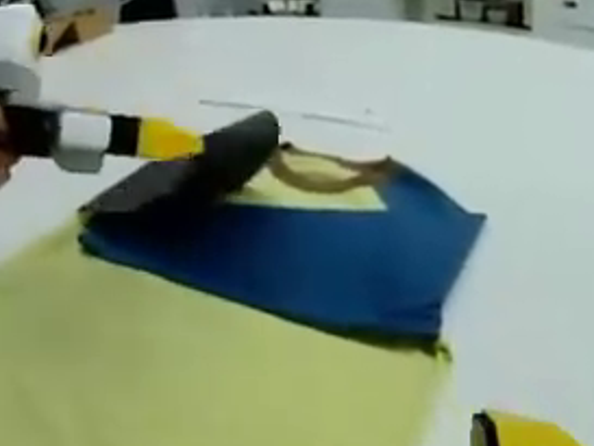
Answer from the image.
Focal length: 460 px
Q: Could you tell me how far apart the point at (x=501, y=220) and the yellow template sheet seen at (x=153, y=444) really are?
A: Looks like 29.7cm.
Q: Depth of the yellow template sheet seen at (x=153, y=444) from the viewer?
A: About 22.1cm.
Q: The point at (x=477, y=327) nearer to the lens than the point at (x=175, y=35)? Answer yes or no.
A: yes
Q: Distance from the point at (x=351, y=392) to the point at (x=477, y=327)?
A: That's roughly 9.1cm.
Q: Please report the distance between the lens and the point at (x=501, y=220).
A: I'd estimate 34.9cm.
Q: The point at (x=351, y=392) is how far from the camera?
A: Approximately 24.5cm.
Q: For this image, determine the depth of the point at (x=244, y=364).
A: It's 26.5cm away.
Q: Camera-to-point at (x=523, y=227) range?
A: 34.1cm.
